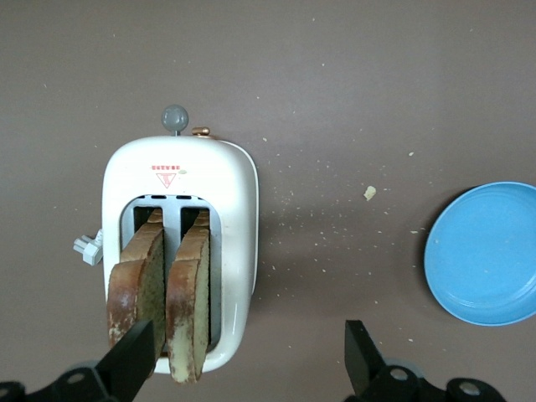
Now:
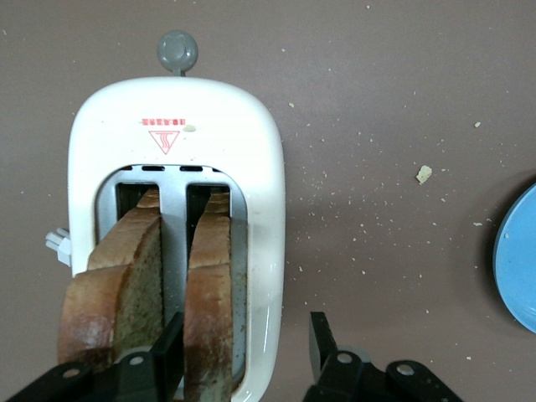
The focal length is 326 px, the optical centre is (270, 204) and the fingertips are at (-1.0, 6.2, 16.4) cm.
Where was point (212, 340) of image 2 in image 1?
[181, 300]
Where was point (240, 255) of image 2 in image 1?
[217, 254]
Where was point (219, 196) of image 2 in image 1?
[204, 213]
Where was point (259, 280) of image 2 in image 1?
[229, 272]
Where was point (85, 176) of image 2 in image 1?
[113, 202]
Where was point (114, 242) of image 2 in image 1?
[134, 246]
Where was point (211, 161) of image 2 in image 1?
[197, 192]
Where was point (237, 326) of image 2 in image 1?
[214, 302]
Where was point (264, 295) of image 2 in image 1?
[233, 282]
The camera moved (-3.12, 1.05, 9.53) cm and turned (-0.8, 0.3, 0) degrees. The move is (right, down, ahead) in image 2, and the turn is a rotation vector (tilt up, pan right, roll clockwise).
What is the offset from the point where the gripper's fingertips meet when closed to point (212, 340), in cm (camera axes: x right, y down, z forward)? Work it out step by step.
Same point in image 1: (181, 300)
Lens distortion: small
Corrected for the turn = (181, 300) rotated by (0.8, -0.3, 0) degrees = (180, 295)
Parallax in y = 295 - 340 = -45 px
Pixels from centre = 295 - 204 = 91 px
Depth = (focal length * move down - pixels from centre * move ahead) / parallax = (326 * 1.05 - 91 * 9.53) / (-45) = (342.3 - 867.23) / (-45) = -524.93 / (-45) = 11.7 cm
Right of the camera = (x - centre x) * depth / focal length = (212 - 270) * 11.7 / 326 = -2.1 cm
Down from the camera = (y - centre y) * depth / focal length = (340 - 204) * 11.7 / 326 = 4.9 cm
From the fingertips = (right, down, depth) - fingertips = (-2.1, 4.9, 11.7) - (-1.0, 6.2, 16.4) = (-1.1, -1.3, -4.7) cm
Between the fingers? maybe
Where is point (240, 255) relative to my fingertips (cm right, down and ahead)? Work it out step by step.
Same point in image 1: (217, 254)
Lens distortion: small
Corrected for the turn = (217, 254) rotated by (0.8, -0.3, 0) degrees = (215, 249)
Parallax in x = 215 - 240 = -25 px
Pixels from centre = 215 - 270 = -55 px
Depth = (focal length * move right - pixels from centre * move ahead) / parallax = (326 * (-3.12) - (-55) * 9.53) / (-25) = (-1017.12 - (-524.15)) / (-25) = -492.97 / (-25) = 19.7 cm
Right of the camera = (x - centre x) * depth / focal length = (240 - 270) * 19.7 / 326 = -1.8 cm
Down from the camera = (y - centre y) * depth / focal length = (255 - 204) * 19.7 / 326 = 3.1 cm
From the fingertips = (right, down, depth) - fingertips = (-1.8, 3.1, 19.7) - (-1.0, 6.2, 16.4) = (-0.8, -3.1, 3.3) cm
Between the fingers? no
